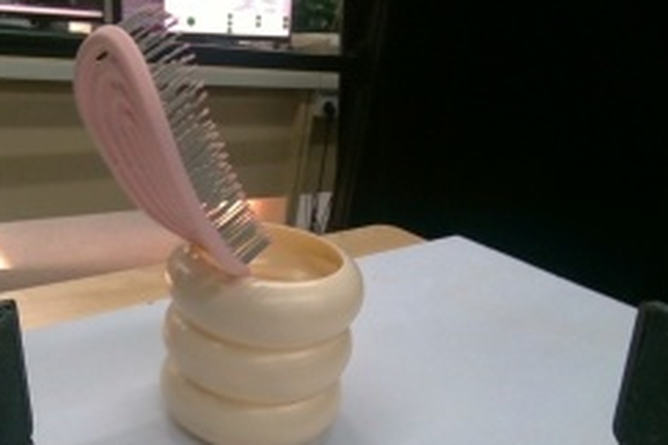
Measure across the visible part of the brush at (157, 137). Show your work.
True span ~ 9.1 cm
Edges: (111, 25), (205, 251)
Apparent span = sqrt((205 - 111)**2 + (251 - 25)**2) = 245 px
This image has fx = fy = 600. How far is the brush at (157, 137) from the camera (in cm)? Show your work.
Distance = focal length * true span / apparent span = 600 * 9.1 / 245 = 22.3 cm
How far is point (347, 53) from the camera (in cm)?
151.6
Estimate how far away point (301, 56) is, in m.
1.364
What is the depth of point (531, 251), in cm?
123.9
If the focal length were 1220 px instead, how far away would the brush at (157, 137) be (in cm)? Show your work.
Distance = focal length * true span / apparent span = 1220 * 9.1 / 245 = 45.3 cm
